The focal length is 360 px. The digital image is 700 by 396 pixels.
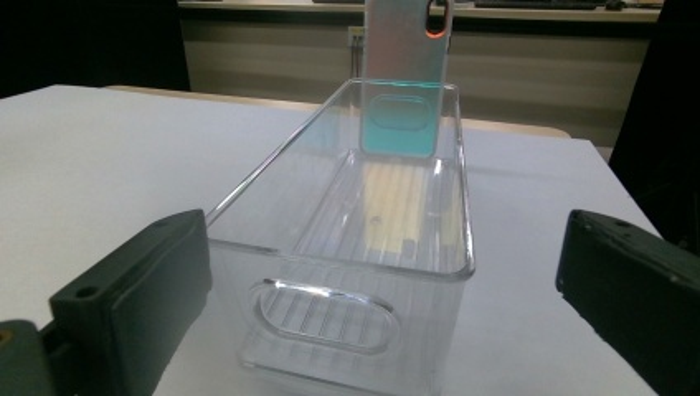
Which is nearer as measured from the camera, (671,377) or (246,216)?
(671,377)

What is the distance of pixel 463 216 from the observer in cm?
14.2

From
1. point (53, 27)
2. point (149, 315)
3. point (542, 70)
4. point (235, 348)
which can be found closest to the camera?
point (149, 315)

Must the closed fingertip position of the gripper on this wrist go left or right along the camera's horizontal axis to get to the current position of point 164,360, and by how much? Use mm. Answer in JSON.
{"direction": "left", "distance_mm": 45}

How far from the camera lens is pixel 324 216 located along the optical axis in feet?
0.888

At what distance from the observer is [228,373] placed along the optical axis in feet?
0.539

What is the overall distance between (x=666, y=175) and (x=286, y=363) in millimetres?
1382

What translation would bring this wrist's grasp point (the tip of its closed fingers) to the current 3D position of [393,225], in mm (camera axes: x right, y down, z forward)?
(24, 14, 151)

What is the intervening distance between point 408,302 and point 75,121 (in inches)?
20.12

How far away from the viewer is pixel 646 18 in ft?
3.110

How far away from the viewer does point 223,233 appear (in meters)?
0.147

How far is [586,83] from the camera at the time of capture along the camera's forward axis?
1358 millimetres

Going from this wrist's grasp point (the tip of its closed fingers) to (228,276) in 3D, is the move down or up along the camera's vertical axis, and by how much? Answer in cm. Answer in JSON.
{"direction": "down", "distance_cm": 2.3}

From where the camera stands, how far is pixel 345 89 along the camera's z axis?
0.320 meters

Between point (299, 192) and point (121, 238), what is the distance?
0.431ft

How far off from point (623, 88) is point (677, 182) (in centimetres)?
45.1

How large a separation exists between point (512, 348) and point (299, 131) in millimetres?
166

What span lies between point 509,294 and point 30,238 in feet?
1.042

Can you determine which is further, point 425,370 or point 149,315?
point 425,370

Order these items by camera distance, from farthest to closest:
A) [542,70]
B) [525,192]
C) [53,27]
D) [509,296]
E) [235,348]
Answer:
[542,70] > [53,27] > [525,192] > [509,296] > [235,348]

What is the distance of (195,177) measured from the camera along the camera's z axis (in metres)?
0.323

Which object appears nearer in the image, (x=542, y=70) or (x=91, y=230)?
(x=91, y=230)

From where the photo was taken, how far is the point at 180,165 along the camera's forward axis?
344mm

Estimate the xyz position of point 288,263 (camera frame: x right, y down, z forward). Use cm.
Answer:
(-2.1, 2.2, 12.3)

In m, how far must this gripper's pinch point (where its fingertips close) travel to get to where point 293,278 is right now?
0.039

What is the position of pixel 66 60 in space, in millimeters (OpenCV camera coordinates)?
(-801, -389, 1009)

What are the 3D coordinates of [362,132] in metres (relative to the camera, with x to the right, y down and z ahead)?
(0.013, -0.064, 0.354)
